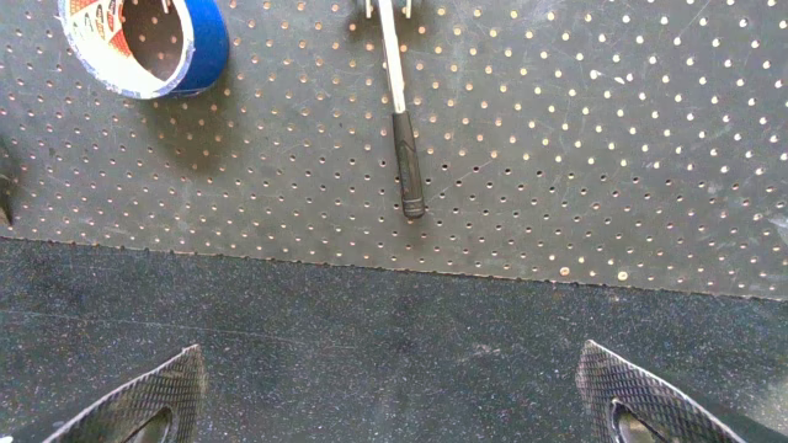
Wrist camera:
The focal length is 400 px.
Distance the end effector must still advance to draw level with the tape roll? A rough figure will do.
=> 27 centimeters
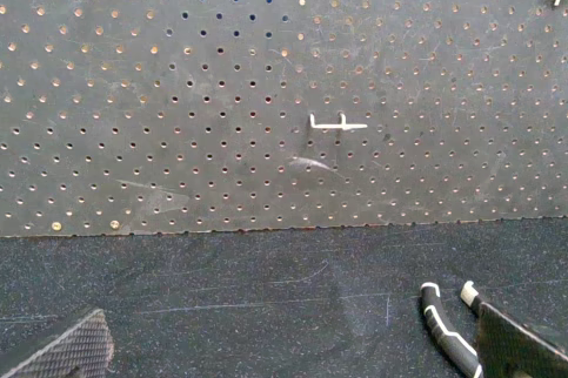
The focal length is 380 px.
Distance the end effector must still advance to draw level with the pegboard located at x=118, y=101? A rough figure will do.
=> 23 centimeters
